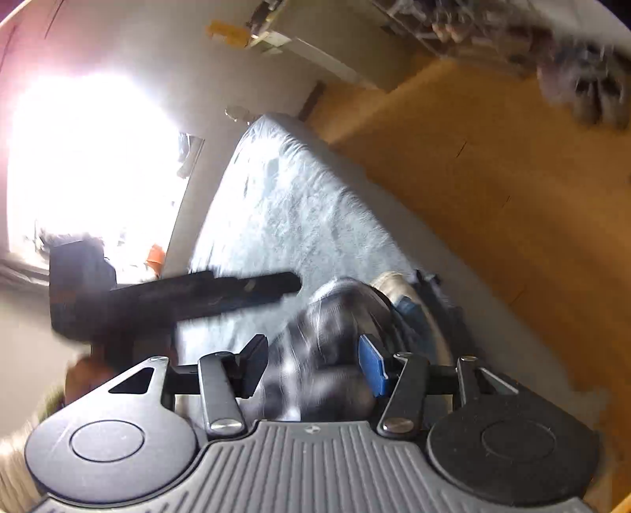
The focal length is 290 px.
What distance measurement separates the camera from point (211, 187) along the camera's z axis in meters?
2.05

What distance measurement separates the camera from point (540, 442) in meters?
0.04

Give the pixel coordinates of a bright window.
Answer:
[87, 166]

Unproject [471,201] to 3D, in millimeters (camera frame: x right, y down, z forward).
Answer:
(485, -221, 799)

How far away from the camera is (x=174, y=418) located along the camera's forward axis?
56mm

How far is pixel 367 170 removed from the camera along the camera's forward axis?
4.114 ft

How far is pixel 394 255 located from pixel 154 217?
2.72m

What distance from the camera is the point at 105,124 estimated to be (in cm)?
182.3

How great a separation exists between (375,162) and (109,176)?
2323 millimetres

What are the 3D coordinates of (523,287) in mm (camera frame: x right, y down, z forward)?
(538, 36, 622)

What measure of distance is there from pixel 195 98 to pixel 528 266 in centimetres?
197.8

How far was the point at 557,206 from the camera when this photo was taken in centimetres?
55.8

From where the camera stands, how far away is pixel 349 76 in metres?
1.31

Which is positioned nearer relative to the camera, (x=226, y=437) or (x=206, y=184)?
(x=226, y=437)

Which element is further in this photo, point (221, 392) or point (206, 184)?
point (206, 184)

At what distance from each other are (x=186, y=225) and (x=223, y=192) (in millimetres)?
1064

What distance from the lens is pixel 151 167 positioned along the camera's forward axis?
2219 millimetres

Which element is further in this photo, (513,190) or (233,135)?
(233,135)
